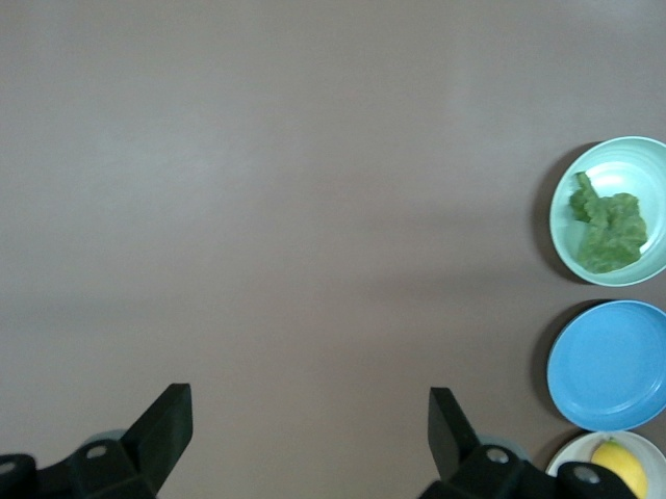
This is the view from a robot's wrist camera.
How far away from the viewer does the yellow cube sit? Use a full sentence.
There isn't a yellow cube in this view.
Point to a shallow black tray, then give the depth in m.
I can't spot any shallow black tray.
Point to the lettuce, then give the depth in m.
609,228, 0.544 meters
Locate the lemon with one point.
619,462
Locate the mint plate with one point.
624,160
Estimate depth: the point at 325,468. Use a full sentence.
The point at 325,468 is at a depth of 0.599 meters.
